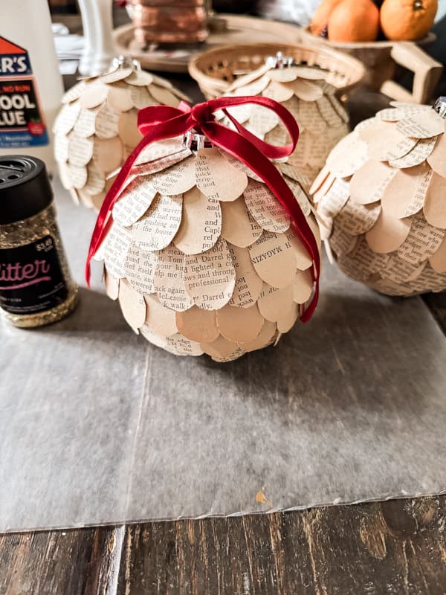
Width-wise, the red ribbon bow comes in at 4.8 inches.
The vector from the paper christmas ornament at pixel (207, 251) to the red ribbon bow at pixel (233, 146) has a length of 2.2 inches.
The paper christmas ornament at pixel (207, 251) is approximately 4.4 inches in width.
The estimated depth of the red ribbon bow from the camera is 13.6 inches.
